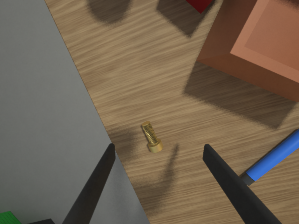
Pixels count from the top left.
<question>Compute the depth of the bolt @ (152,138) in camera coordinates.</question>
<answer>16.5 centimeters from the camera.</answer>
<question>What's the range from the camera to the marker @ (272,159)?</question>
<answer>Its depth is about 17.3 centimeters.</answer>
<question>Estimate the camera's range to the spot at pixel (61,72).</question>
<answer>Roughly 83.8 centimeters from the viewpoint.</answer>
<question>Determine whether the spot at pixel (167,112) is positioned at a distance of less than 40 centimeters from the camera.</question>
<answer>yes</answer>
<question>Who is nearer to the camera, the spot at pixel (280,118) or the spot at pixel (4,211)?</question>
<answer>The spot at pixel (280,118) is closer.</answer>
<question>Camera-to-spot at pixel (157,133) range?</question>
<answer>It's roughly 17.8 centimeters from the lens.</answer>
